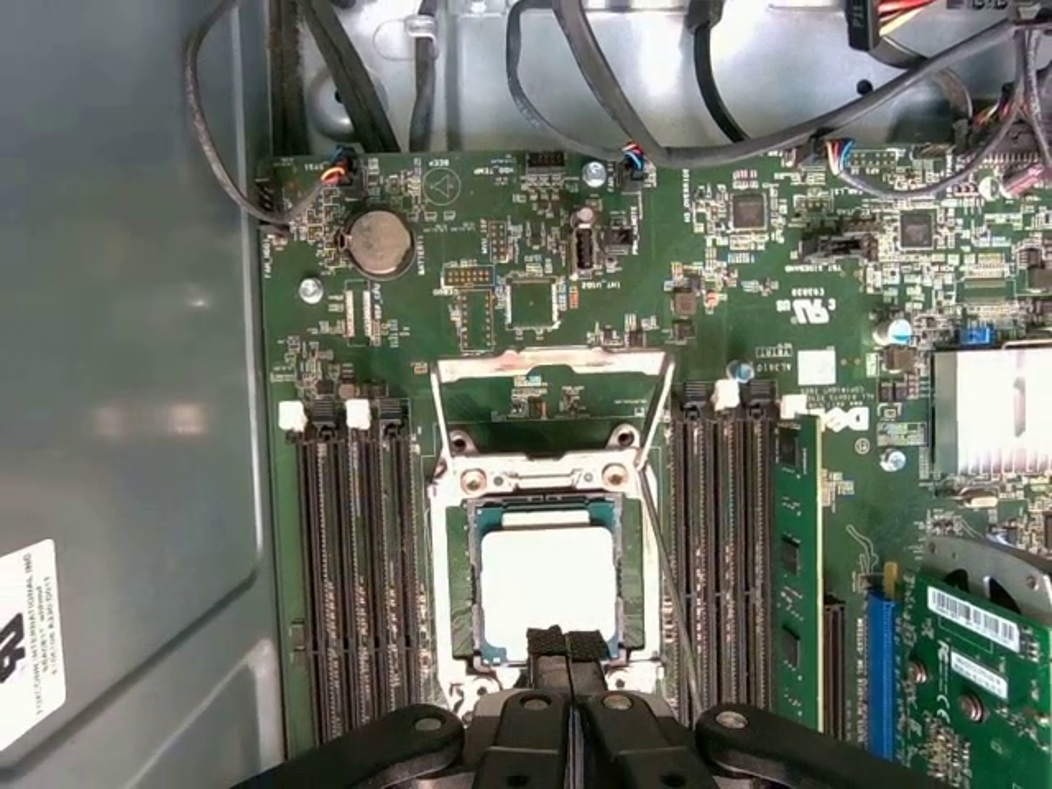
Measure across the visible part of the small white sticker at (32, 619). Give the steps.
True span ≈ 3.0 cm
Edges: (32, 546), (32, 727)
Span in the image = 727 - 546 = 181 px
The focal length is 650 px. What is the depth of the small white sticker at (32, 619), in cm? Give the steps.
Depth = focal length × true span / span in the image = 650 × 3.0 / 181 = 10.8 cm
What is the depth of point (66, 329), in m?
0.120
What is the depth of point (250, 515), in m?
0.205
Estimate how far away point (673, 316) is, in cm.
21.9
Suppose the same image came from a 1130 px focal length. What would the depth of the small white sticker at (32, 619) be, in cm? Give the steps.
Depth = focal length × true span / span in the image = 1130 × 3.0 / 181 = 18.7 cm
